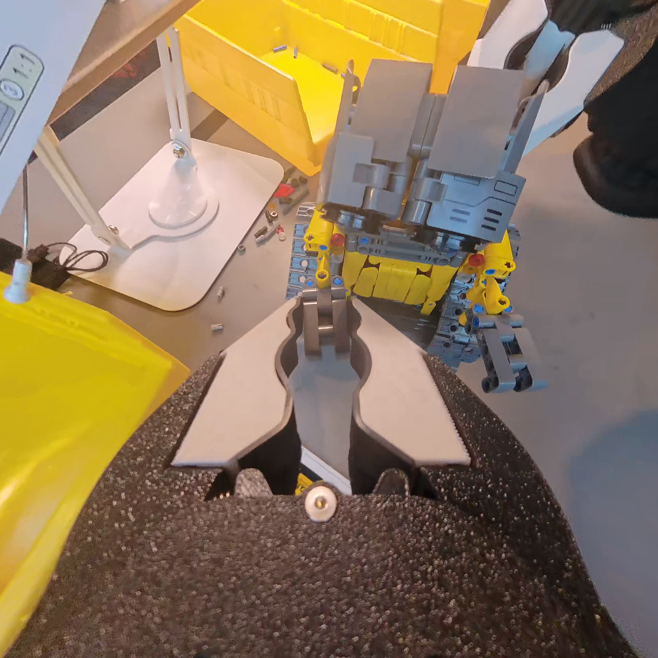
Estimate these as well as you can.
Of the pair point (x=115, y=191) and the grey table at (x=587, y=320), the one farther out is point (x=115, y=191).
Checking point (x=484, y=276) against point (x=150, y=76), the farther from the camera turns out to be point (x=150, y=76).
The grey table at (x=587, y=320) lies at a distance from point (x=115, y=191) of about 51.8cm.
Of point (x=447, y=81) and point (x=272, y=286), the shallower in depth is point (x=272, y=286).
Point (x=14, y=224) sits 30.6cm from the camera.
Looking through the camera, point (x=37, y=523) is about 19.1cm away.
